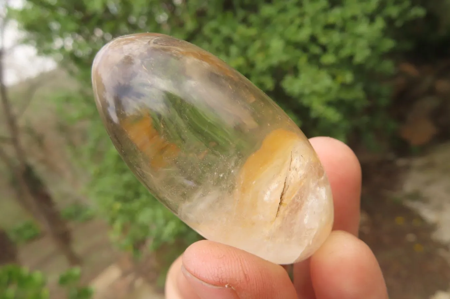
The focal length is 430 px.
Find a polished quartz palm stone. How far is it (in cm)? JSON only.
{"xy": [213, 146], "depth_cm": 8.6}
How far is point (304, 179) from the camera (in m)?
0.089
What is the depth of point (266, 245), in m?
0.090
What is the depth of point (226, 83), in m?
0.087
